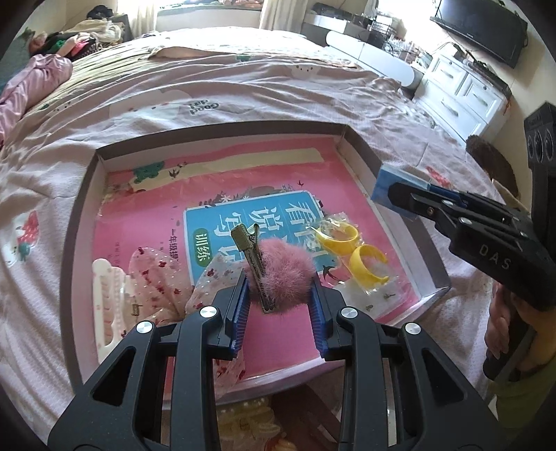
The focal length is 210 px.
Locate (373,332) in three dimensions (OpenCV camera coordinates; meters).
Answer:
(0.035, 0.041, 0.065)

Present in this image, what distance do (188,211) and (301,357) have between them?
0.149m

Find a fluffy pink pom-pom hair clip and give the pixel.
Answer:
[281, 274]

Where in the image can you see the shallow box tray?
(80, 215)

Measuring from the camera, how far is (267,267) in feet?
0.318

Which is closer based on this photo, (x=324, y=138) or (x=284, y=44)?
(x=324, y=138)

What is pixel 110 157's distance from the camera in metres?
0.169

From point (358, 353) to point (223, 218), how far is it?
149 millimetres

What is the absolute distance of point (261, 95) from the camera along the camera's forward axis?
313 millimetres

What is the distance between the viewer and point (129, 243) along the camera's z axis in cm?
14.8

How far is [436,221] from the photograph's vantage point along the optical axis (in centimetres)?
11.1

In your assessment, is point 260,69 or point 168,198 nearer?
point 168,198

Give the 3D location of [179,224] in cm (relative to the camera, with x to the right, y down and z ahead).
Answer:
(-8.3, 0.2, 16.8)

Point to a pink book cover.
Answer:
(243,222)

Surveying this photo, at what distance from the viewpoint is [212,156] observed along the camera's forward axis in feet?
0.710

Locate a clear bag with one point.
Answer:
[354,250]

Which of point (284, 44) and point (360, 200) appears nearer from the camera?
point (360, 200)

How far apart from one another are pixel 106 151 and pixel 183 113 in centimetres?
13.6

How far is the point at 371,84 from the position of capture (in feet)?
1.622

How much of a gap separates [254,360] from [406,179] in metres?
0.168

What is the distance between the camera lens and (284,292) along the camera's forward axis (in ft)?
0.300
